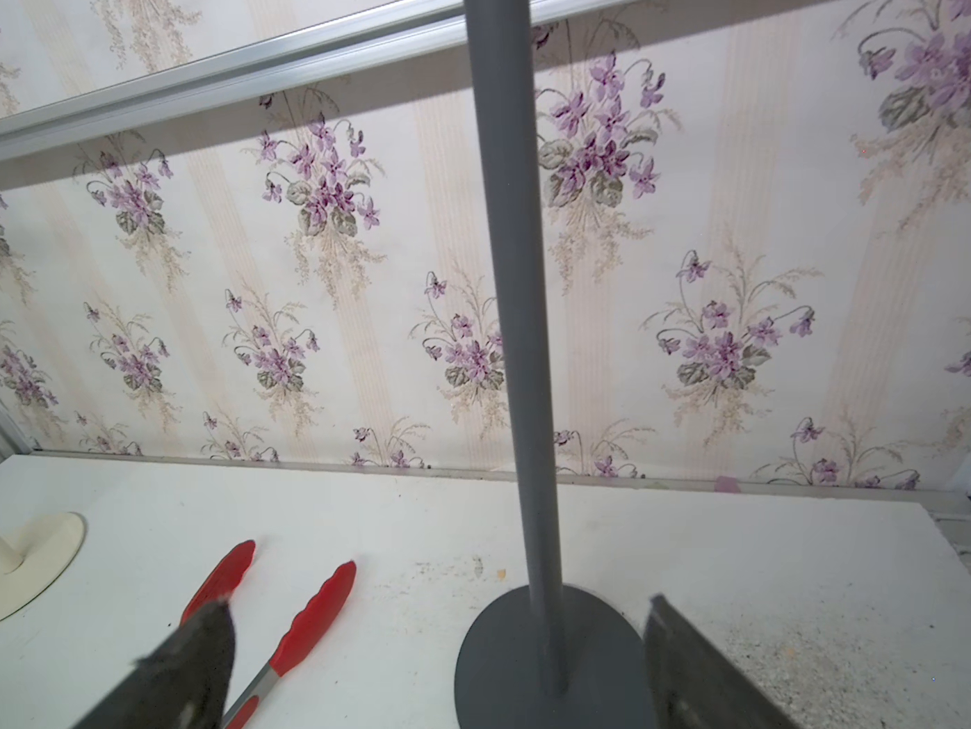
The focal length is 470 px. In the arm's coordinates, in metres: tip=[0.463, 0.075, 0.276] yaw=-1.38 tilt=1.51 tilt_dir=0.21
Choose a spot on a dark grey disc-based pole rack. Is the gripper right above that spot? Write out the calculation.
Dark grey disc-based pole rack: pixel (552, 699)
Spot straight below the gripper: below the picture
Offset right in the picture ≈ 0.032 m
Offset up in the picture ≈ 0.112 m
Picture right, in the arm's axes = (cos(yaw), sin(yaw)) = (cos(-1.38), sin(-1.38)) = (0.190, -0.982)
Picture up, in the arm's axes = (-sin(yaw), cos(yaw)) = (0.982, 0.190)
Move = offset right · picture right + offset up · picture up = 0.032 · (0.190, -0.982) + 0.112 · (0.982, 0.190) = (0.116, -0.010) m
Goal = tip + move = (0.463, 0.075) + (0.116, -0.010) = (0.579, 0.065) m
Length of the move = √(0.116² + (-0.010)²) = 0.116 m
Lined up (within 0.02 m)? 0.116 ≥ 0.02, so no
